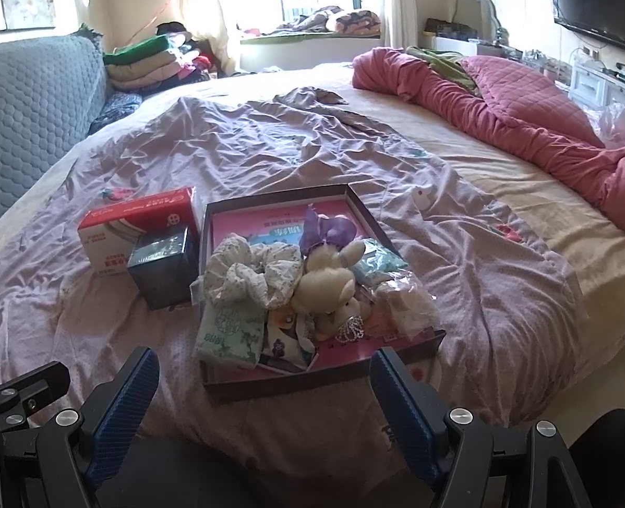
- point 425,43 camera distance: 266.0 cm
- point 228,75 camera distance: 236.7 cm
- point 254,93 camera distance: 124.8 cm
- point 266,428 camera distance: 26.1 cm
